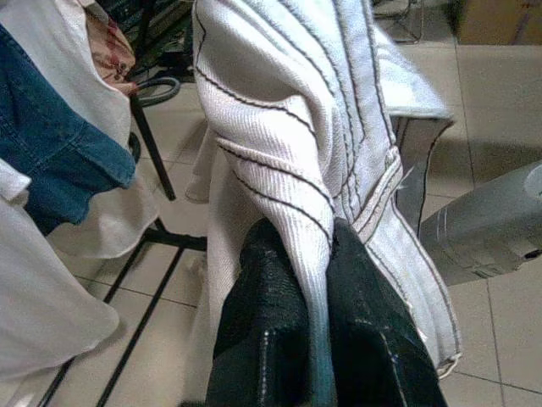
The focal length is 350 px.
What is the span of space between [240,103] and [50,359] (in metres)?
0.987

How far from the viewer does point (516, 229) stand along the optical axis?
322 millimetres

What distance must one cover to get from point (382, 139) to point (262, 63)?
61 millimetres

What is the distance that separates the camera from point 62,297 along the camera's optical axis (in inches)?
27.34

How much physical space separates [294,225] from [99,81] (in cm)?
67.4

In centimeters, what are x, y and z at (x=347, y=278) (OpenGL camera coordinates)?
(1.3, -1.3, -6.3)

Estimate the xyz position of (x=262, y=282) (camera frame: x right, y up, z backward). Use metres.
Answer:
(-0.003, -0.014, -0.063)

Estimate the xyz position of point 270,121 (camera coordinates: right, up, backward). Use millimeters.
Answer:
(-1, 19, -79)

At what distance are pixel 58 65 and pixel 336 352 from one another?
27.23 inches

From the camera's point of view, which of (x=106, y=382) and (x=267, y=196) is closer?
(x=267, y=196)

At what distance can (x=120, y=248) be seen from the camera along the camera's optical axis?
90.7cm

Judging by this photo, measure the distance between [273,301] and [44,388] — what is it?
1124 mm

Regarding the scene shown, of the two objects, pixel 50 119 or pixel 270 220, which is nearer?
pixel 270 220

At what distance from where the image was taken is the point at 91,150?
1.943 feet

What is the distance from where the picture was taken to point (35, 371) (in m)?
0.914

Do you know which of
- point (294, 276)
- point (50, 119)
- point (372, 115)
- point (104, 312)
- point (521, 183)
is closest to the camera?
point (294, 276)

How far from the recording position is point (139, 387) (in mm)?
856

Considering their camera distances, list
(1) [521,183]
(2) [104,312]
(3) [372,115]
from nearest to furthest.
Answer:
1. (3) [372,115]
2. (1) [521,183]
3. (2) [104,312]

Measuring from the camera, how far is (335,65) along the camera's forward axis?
0.095 metres

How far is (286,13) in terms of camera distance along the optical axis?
0.084 m

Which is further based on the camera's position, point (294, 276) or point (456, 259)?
point (456, 259)

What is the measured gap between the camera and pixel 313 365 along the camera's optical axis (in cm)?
6.4
